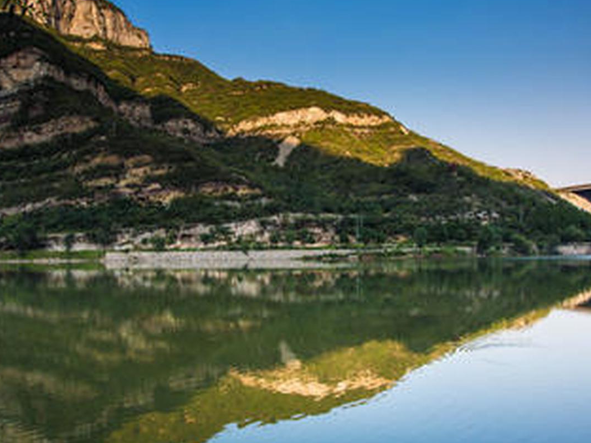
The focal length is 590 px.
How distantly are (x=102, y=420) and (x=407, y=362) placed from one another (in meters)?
7.06

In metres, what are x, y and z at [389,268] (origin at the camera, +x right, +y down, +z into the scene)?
(8.45, 4.32, 54.36)

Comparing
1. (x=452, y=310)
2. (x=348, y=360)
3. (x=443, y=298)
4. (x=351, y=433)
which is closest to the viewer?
(x=351, y=433)

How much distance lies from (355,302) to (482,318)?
6191 mm

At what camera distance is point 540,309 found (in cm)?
2328

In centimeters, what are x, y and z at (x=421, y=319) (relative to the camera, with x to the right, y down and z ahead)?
(425, 334, 2024)

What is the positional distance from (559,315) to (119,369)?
16.1 meters

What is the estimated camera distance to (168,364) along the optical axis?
42.8 ft

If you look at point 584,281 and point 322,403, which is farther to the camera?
point 584,281

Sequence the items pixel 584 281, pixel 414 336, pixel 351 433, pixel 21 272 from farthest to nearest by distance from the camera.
pixel 21 272
pixel 584 281
pixel 414 336
pixel 351 433

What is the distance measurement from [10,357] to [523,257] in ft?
248

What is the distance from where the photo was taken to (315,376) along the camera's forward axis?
11951mm

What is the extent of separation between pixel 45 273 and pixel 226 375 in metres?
48.2

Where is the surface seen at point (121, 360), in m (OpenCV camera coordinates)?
(-4.09, 3.27, 13.46)

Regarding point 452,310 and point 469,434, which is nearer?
point 469,434

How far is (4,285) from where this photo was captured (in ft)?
126

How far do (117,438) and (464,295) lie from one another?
23.2 meters

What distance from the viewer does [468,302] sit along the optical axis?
1013 inches

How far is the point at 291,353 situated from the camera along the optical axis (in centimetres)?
1428

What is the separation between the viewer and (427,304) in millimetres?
24703

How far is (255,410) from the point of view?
9.61 meters

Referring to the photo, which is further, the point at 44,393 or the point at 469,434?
the point at 44,393

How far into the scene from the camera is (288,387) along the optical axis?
36.3 ft
